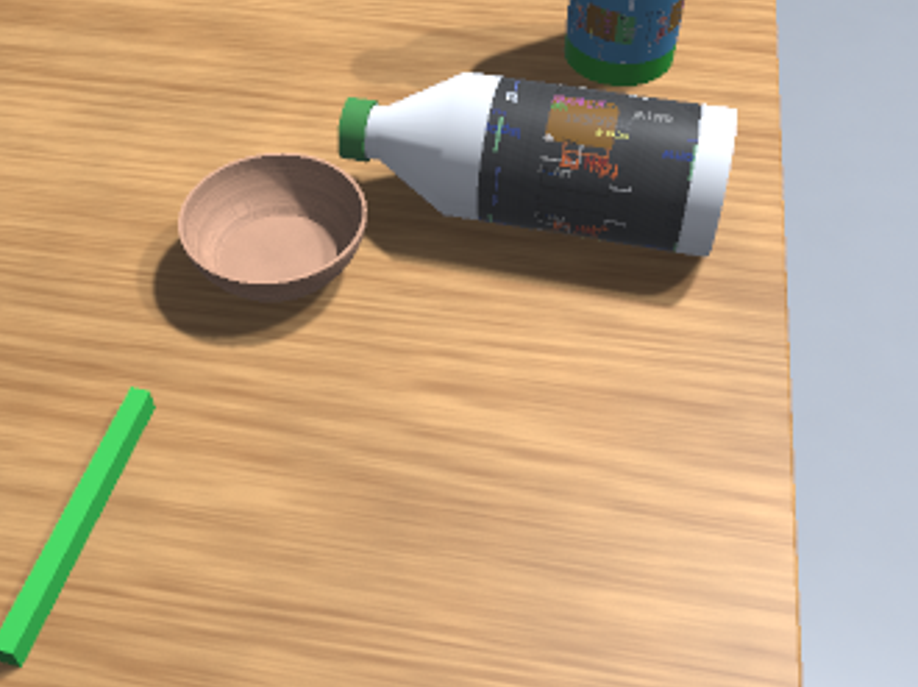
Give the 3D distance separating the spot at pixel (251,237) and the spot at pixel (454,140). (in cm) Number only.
11
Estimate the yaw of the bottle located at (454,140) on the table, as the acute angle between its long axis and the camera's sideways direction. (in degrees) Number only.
13
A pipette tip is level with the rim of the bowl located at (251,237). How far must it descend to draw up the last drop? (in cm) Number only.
3
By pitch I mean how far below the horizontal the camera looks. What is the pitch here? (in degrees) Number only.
50
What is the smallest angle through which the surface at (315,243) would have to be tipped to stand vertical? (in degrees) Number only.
89
